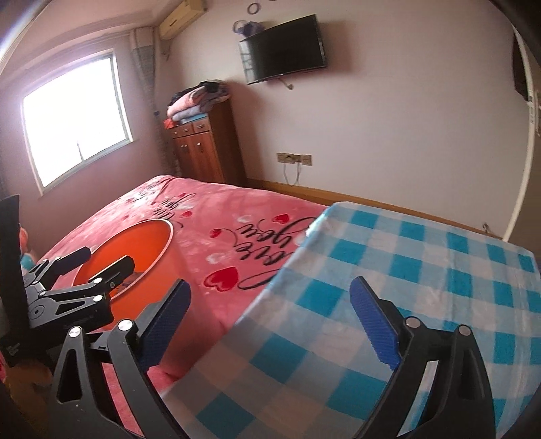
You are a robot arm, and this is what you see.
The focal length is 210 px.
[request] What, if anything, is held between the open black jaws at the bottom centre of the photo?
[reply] Nothing is held between those jaws, which are open and empty.
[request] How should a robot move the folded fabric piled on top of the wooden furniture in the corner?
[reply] It should support the pile from underneath and lift it slowly so the folded layers don't slide off.
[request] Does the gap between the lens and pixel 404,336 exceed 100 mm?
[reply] no
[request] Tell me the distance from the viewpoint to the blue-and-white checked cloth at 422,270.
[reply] The z-distance from the camera to the blue-and-white checked cloth at 422,270 is 283 mm.
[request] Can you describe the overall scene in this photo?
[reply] This is a room with pale walls, a bright window on the left and a dark screen mounted high on the wall. In the foreground are a checked surface and a pink patterned one with an orange-red rounded container on it, with black gripper parts at the lower edge. A wooden cabinet with folded fabric piled on top stands in the back corner.
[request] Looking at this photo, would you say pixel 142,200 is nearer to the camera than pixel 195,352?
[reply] no
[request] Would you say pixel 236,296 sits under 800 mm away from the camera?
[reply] yes
